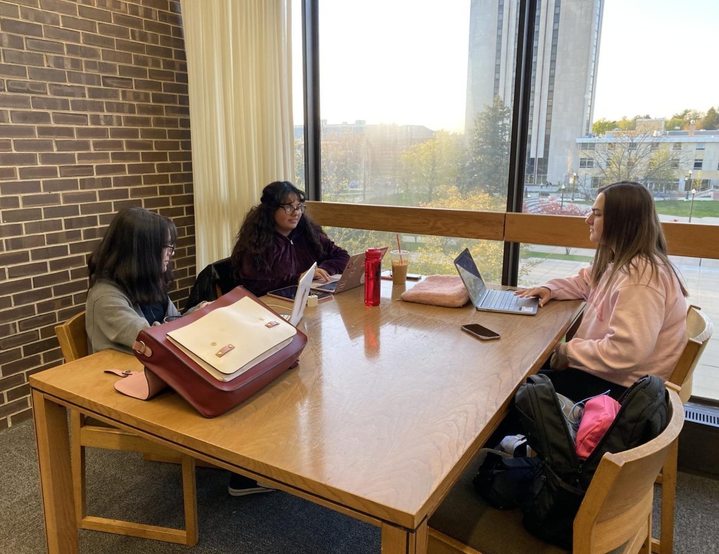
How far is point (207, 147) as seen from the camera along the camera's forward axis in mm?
3225

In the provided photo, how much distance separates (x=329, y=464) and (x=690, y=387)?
1223 mm

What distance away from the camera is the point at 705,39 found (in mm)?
2383

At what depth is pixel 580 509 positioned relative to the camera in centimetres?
101

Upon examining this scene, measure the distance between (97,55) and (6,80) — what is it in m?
0.50

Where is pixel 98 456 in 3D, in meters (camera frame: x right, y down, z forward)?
(-1.09, 0.75, 2.30)

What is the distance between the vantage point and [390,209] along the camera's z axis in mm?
3037

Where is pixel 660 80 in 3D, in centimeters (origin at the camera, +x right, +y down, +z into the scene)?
(134, -88, 246)

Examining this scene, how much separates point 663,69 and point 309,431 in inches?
91.4

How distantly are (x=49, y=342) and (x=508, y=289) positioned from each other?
218cm

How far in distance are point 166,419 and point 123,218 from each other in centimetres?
85

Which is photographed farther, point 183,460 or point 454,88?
point 454,88

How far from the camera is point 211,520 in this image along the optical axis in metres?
1.91

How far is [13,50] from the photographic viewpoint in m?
2.38

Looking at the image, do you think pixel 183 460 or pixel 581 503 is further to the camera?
pixel 183 460

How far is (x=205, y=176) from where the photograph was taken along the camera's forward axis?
3267 mm

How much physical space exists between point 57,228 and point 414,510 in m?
2.42

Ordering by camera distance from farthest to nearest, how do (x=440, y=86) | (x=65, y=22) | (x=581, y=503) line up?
(x=440, y=86) → (x=65, y=22) → (x=581, y=503)

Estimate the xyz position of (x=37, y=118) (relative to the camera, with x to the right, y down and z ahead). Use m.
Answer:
(-1.46, -0.72, 2.51)

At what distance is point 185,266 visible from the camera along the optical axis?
3390mm

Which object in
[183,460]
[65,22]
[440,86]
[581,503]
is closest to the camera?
[581,503]

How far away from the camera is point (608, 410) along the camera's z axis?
1.20 metres

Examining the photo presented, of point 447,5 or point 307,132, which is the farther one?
point 307,132
